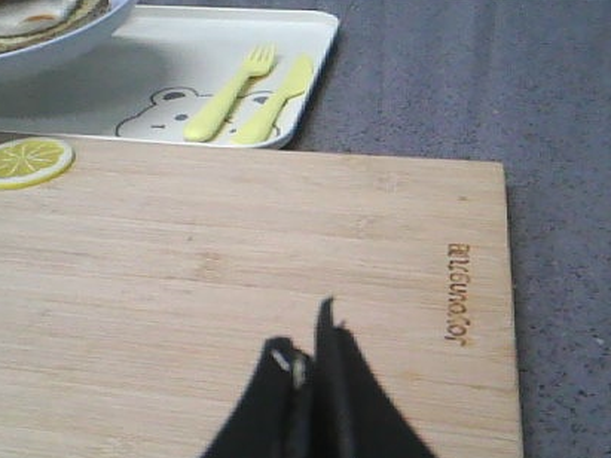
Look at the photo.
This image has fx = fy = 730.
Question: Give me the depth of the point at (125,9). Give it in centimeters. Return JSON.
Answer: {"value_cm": 49.2}

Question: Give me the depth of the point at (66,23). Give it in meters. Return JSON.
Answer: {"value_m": 0.478}

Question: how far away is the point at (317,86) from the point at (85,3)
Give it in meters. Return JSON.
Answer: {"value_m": 0.179}

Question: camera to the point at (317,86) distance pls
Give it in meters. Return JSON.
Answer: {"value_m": 0.561}

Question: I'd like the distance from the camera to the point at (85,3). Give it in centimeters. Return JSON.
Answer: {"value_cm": 49.5}

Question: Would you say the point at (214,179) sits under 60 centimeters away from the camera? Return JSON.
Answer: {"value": true}

